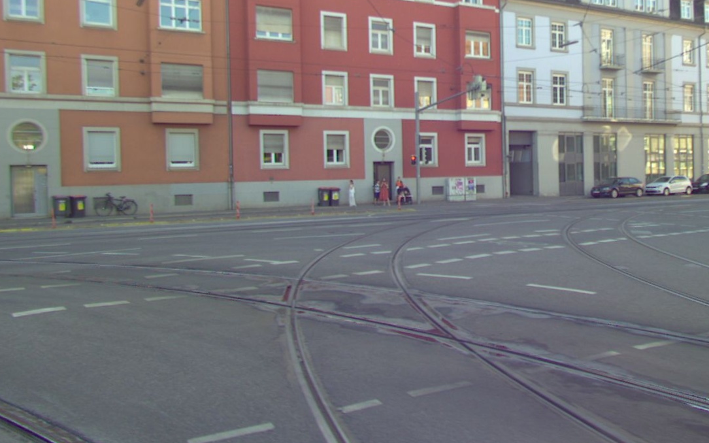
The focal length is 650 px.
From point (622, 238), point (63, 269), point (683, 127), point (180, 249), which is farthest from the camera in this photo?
point (683, 127)

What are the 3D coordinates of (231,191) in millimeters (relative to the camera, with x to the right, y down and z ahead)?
(-6373, -1610, 35923)

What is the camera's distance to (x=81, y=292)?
9440 millimetres

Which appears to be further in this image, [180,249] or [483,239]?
[180,249]

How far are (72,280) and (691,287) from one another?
9.15 metres

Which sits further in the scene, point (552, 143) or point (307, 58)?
point (552, 143)

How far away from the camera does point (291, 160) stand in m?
37.1

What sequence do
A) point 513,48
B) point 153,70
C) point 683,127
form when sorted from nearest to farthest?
point 153,70 < point 513,48 < point 683,127

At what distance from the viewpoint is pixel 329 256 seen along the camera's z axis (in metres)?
12.5

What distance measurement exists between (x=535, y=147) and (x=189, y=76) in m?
23.1

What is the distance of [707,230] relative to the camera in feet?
48.5

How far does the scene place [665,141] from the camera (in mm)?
48965

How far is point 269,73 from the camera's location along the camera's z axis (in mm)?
35925

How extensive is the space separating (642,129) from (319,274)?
44.8 m

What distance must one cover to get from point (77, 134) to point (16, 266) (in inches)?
849

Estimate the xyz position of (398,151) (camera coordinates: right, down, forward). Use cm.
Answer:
(270, -411, 3959)

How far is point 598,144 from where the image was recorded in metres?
46.4

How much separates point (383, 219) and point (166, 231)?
22.5ft

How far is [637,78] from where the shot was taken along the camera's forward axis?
4747cm

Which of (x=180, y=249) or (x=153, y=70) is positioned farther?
(x=153, y=70)

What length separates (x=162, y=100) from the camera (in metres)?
33.7

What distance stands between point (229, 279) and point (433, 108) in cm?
3207

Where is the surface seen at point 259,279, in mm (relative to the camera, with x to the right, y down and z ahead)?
(-1336, 810, 9834)
